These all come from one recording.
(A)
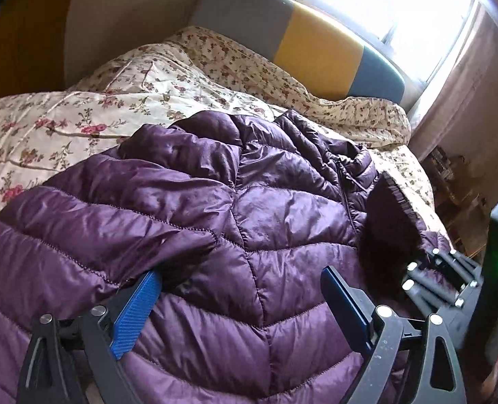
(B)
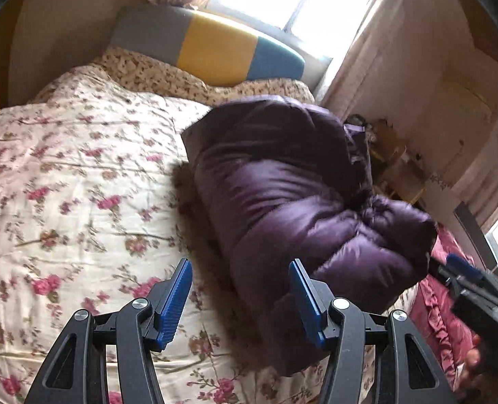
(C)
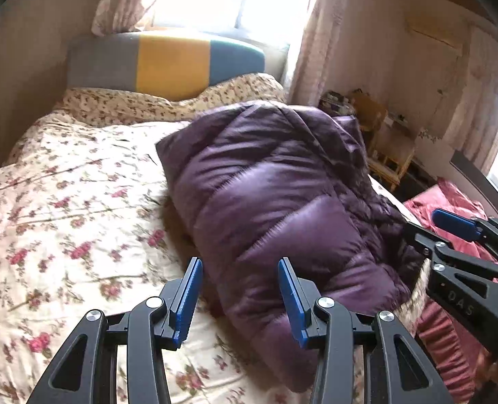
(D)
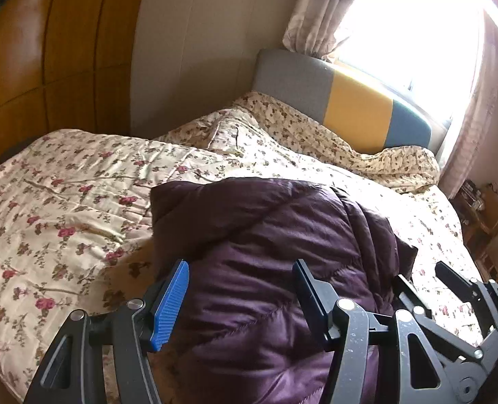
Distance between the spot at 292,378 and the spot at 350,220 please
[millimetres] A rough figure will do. 126 millimeters
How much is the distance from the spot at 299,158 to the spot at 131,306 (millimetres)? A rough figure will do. 666 millimeters
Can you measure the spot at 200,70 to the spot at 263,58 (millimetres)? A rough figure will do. 500 millimeters
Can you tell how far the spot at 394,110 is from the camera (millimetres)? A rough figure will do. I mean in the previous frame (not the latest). 2084 millimeters
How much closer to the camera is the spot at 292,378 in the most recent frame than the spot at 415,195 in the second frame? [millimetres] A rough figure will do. 1343 millimeters
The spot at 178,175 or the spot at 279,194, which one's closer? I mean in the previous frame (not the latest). the spot at 279,194
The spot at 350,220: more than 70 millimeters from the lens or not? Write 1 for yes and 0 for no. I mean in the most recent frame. 1
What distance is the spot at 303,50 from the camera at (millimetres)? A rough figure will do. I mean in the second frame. 1221 millimeters
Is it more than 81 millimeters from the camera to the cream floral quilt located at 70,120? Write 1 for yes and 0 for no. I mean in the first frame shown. 1
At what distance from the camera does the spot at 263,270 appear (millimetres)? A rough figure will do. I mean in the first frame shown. 135 millimeters
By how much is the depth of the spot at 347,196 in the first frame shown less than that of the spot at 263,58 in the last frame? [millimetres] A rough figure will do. 587 millimeters
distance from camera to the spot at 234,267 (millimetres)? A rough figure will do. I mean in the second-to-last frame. 157 millimeters
